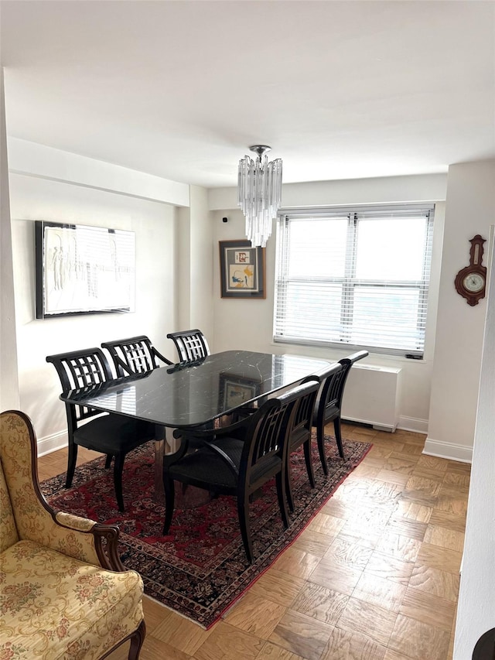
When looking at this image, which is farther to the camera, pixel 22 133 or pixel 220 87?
pixel 22 133

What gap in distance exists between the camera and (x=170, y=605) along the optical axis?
2.07 meters

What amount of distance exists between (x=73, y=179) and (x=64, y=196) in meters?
0.17

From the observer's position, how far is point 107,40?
1756 mm

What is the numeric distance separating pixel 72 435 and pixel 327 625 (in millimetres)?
1904

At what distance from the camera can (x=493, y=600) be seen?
3.69 ft

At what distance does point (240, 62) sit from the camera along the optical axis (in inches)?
74.9

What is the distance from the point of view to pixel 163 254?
4875 millimetres

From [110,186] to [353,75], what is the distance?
2598 mm

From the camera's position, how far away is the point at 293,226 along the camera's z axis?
499cm

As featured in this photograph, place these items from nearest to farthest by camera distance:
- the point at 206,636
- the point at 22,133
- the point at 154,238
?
the point at 206,636 → the point at 22,133 → the point at 154,238

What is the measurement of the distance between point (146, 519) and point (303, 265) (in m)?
3.12

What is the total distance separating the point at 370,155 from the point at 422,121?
2.75 ft

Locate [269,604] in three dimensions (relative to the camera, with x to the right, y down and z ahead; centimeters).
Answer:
(10, 125, 209)

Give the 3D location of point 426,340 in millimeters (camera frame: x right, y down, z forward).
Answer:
(1701, 96, 4363)

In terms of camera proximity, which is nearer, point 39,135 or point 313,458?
point 39,135

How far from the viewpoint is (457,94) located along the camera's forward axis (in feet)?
7.17

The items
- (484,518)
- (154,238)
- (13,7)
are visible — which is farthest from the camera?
(154,238)

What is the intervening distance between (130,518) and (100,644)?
51.2 inches

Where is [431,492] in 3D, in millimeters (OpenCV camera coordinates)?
(1290, 1141, 3227)

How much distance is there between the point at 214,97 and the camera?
7.60 ft

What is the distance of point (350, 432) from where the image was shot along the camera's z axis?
4402 millimetres

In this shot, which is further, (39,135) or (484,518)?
(39,135)
